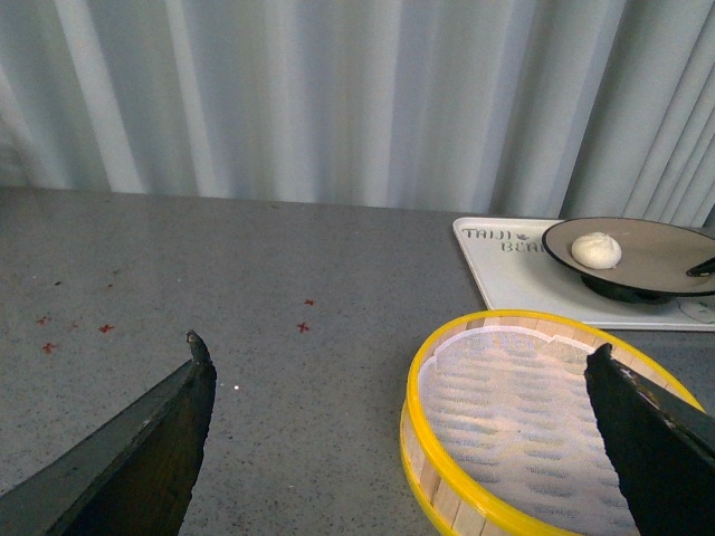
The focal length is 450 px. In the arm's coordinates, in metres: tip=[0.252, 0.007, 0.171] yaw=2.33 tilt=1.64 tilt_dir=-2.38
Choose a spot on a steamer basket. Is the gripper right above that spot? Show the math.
Steamer basket: pixel (458, 503)
Spot straight below the gripper: below the picture
Offset right in the picture ≈ 0.058 m
Offset up in the picture ≈ 0.098 m
Picture right, in the arm's axes = (cos(yaw), sin(yaw)) = (cos(2.33), sin(2.33)) = (-0.688, 0.725)
Picture up, in the arm's axes = (-sin(yaw), cos(yaw)) = (-0.725, -0.688)
Move = offset right * picture right + offset up * picture up = 0.058 * (-0.688, 0.725) + 0.098 * (-0.725, -0.688) = (-0.111, -0.025) m
Target = tip + move = (0.252, 0.007) + (-0.111, -0.025) = (0.141, -0.018) m
Distance to move = sqrt((-0.111)^2 + (-0.025)^2) = 0.114 m
Lined up (within 0.02 m)? 0.114 >= 0.02, so no
